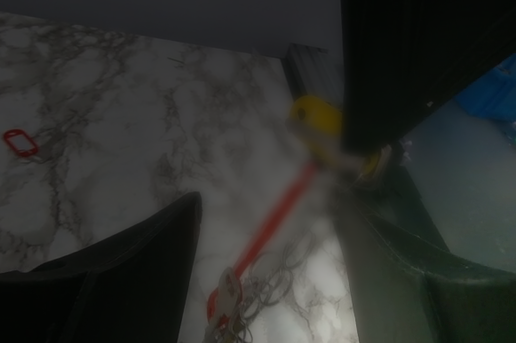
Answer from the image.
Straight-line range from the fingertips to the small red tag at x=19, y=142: 381 mm.
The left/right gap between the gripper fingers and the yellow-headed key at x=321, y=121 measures 23 mm right.
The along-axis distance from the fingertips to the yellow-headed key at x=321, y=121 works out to 31 mm.
